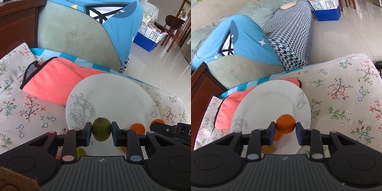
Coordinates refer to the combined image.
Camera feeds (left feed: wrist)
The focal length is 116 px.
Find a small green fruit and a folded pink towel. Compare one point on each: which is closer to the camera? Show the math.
Small green fruit: at (101, 126), depth ≈ 13.4 cm
Folded pink towel: at (52, 84), depth ≈ 21.2 cm
Comparison: 13.4 < 21.2
Answer: small green fruit
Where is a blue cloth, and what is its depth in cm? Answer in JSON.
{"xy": [110, 20], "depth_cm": 25.2}
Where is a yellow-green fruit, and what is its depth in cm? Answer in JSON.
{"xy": [81, 151], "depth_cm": 14.3}
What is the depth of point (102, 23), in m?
0.259
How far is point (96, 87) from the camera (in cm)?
24.4
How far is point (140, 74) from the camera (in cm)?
103.4
